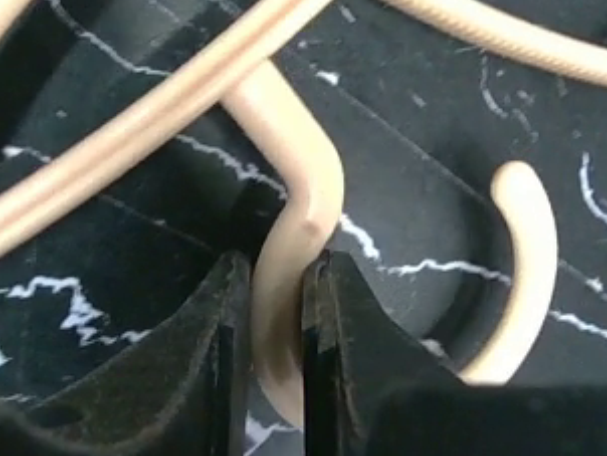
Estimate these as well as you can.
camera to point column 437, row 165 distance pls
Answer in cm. The distance from the camera to point column 437, row 165 is 16.3 cm.
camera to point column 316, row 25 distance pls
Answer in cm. The distance from the camera to point column 316, row 25 is 14.8 cm.
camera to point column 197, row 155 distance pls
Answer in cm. The distance from the camera to point column 197, row 155 is 14.7 cm.
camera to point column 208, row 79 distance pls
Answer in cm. The distance from the camera to point column 208, row 79 is 12.4 cm.
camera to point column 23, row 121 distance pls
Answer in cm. The distance from the camera to point column 23, row 121 is 13.7 cm.
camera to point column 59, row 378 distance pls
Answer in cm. The distance from the camera to point column 59, row 378 is 15.0 cm.
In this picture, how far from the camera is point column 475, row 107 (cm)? Looking through the camera, point column 475, row 107 is about 16.3 cm away.
